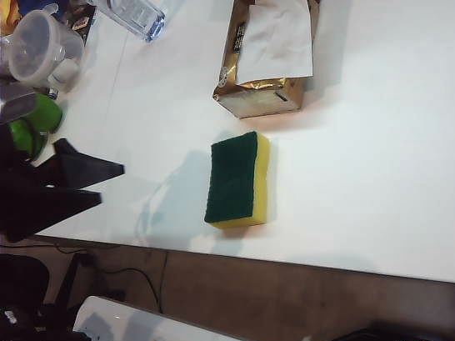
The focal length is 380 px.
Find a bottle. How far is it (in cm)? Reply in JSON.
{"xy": [137, 16], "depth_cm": 66.1}
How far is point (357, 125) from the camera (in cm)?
38.9
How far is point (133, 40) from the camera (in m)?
0.743
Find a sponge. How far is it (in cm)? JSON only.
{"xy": [239, 158], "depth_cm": 44.0}
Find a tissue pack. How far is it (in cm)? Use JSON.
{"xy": [280, 95], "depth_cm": 41.6}
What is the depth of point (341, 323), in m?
1.181
